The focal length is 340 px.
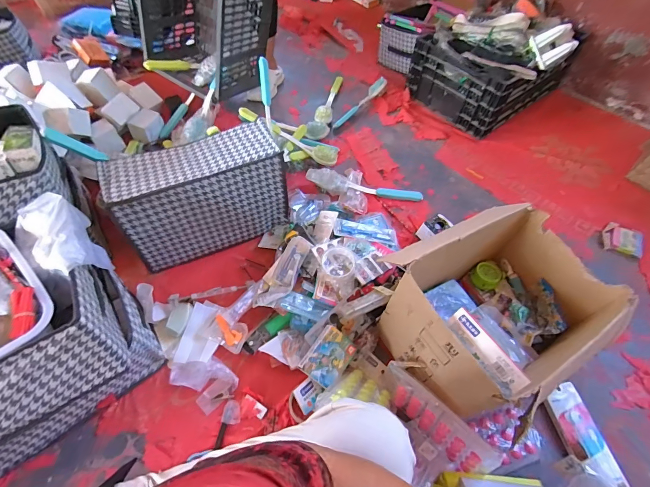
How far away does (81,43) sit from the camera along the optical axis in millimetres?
1389

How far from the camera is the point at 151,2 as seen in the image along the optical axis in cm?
115.9

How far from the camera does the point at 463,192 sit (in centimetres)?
117.0

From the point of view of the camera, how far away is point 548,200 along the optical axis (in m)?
1.158

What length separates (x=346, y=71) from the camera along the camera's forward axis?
5.095 feet

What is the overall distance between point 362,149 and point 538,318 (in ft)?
2.569

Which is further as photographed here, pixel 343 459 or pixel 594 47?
pixel 594 47

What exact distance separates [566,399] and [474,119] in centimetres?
93.8

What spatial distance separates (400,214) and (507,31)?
783 millimetres

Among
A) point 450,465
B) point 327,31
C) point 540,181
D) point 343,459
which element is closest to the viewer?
point 343,459

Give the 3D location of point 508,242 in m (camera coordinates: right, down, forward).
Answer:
(0.466, -0.002, 0.872)

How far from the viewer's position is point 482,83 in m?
1.176

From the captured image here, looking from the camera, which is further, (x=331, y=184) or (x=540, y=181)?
(x=540, y=181)

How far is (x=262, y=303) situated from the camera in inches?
32.86

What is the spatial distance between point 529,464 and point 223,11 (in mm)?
1403

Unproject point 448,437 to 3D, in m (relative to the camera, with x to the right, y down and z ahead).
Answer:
(0.232, 0.366, 0.647)

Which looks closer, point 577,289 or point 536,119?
point 577,289

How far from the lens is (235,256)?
3.225 feet

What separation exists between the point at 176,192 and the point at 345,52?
4.126 ft

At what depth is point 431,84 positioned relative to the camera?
133.1 cm

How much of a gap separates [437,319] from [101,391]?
2.232ft

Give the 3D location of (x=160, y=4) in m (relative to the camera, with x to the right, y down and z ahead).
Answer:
(-0.568, -0.826, 1.186)

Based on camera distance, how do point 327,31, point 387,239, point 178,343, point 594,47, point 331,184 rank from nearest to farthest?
1. point 178,343
2. point 387,239
3. point 331,184
4. point 594,47
5. point 327,31
